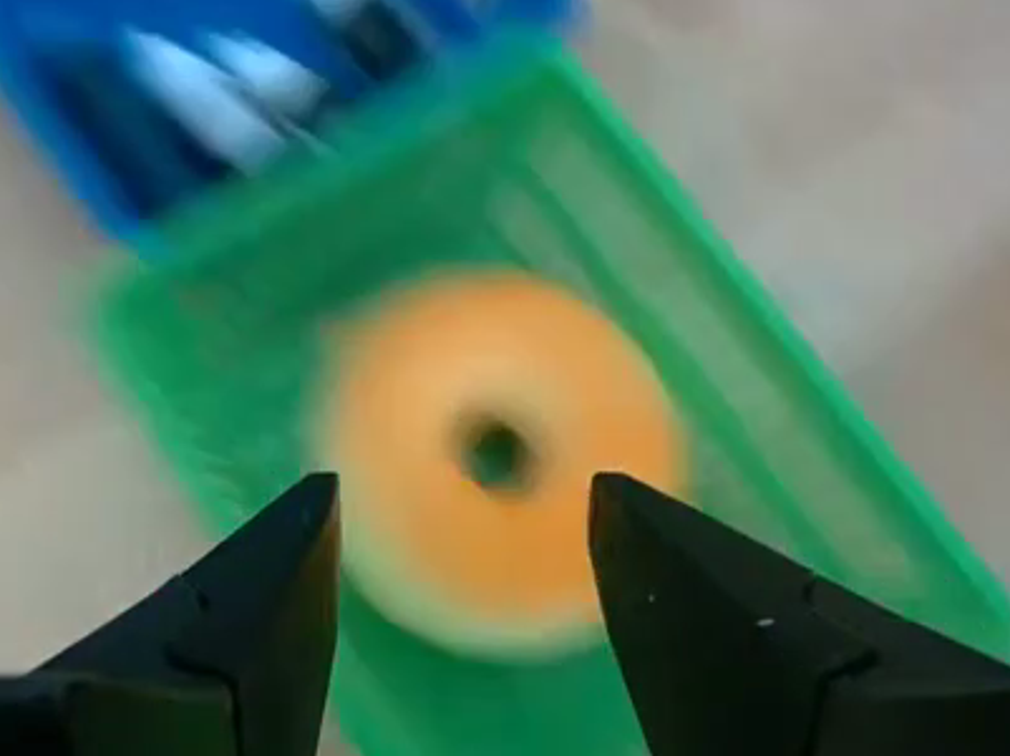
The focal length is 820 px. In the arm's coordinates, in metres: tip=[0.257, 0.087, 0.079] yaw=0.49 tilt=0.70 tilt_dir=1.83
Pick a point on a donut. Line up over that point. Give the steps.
Donut: at (494, 452)
Going straight down, the gripper lands at: (391, 542)
Error right in the picture ~ 0.022 m
Error up in the picture ~ 0.019 m
Picture right, in the arm's axes = (cos(yaw), sin(yaw)) = (cos(0.49), sin(0.49)) = (0.882, 0.471)
Picture up, in the arm's axes = (-sin(yaw), cos(yaw)) = (-0.471, 0.882)
Move = error right * picture right + error up * picture up = 0.022 * (0.882, 0.471) + 0.019 * (-0.471, 0.882) = (0.010, 0.027) m
Target = tip + move = (0.257, 0.087) + (0.010, 0.027) = (0.267, 0.114) m
Length of the move = sqrt(0.010**2 + 0.027**2) = 0.029 m
Lined up before the move (within 0.02 m)? 0.029 >= 0.02, so no
